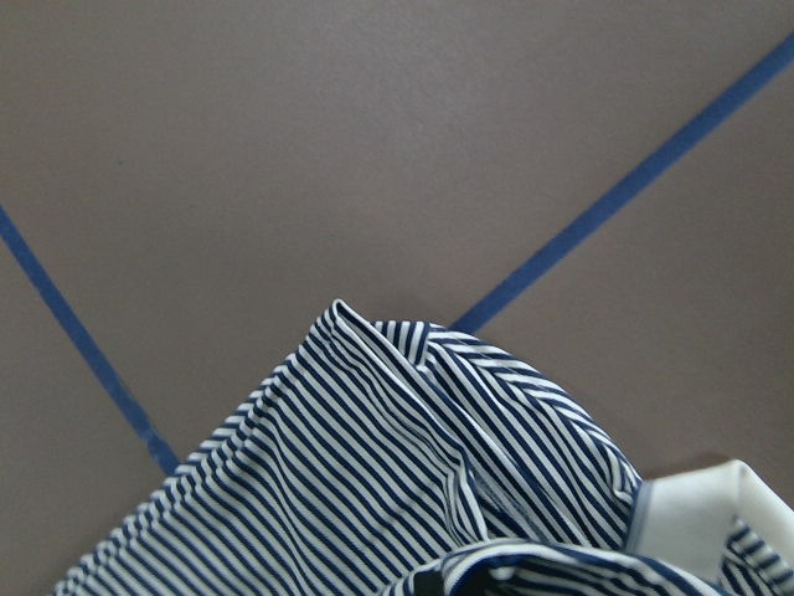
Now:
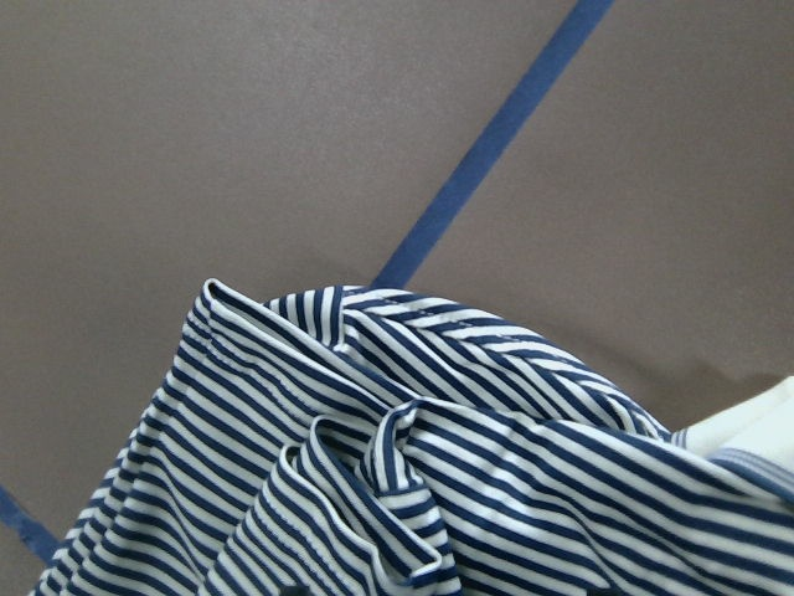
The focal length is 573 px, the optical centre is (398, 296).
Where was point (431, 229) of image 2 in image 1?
[502, 295]
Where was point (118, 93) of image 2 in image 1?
[290, 142]
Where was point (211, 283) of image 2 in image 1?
[338, 303]
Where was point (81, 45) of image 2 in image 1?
[269, 98]
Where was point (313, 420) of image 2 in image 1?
[390, 417]
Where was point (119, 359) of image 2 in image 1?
[253, 338]
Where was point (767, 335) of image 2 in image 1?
[729, 428]
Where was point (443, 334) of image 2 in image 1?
[496, 375]
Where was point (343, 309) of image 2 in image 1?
[428, 341]
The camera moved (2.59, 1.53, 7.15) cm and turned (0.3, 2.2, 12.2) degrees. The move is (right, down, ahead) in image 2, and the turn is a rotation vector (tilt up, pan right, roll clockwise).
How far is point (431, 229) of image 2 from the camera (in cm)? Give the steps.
Match in image 1: (502, 295)
Lens distortion: small
Without the rotation = (502, 295) rotated by (-0.3, -2.2, -12.2) degrees = (477, 278)
Parallax in y = 278 - 229 = 49 px
Pixels from centre = 278 - 296 = -18 px
Depth = (focal length · move down - pixels from centre · move ahead) / parallax = (573 · 1.53 - (-18) · 7.15) / 49 = (876.69 - (-128.7)) / 49 = 1005.39 / 49 = 20.5 cm
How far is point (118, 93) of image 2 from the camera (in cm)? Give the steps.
Match in image 1: (290, 142)
Lens distortion: small
Without the rotation = (290, 142) rotated by (-0.3, -2.2, -12.2) degrees = (237, 173)
Parallax in x = 237 - 118 = 119 px
Pixels from centre = 237 - 398 = -161 px
Depth = (focal length · move right - pixels from centre · move ahead) / parallax = (573 · 2.59 - (-161) · 7.15) / 119 = (1484.07 - (-1151.15)) / 119 = 2635.22 / 119 = 22.1 cm
